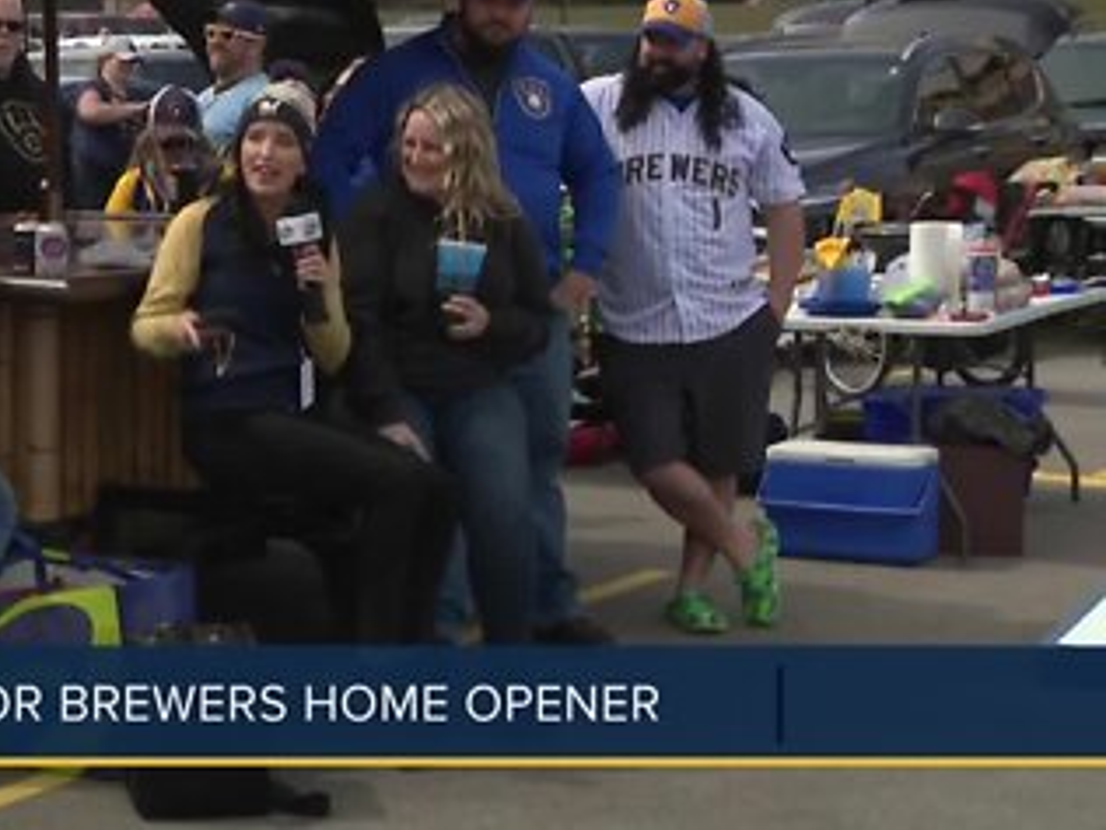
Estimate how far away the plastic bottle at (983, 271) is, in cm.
880.5
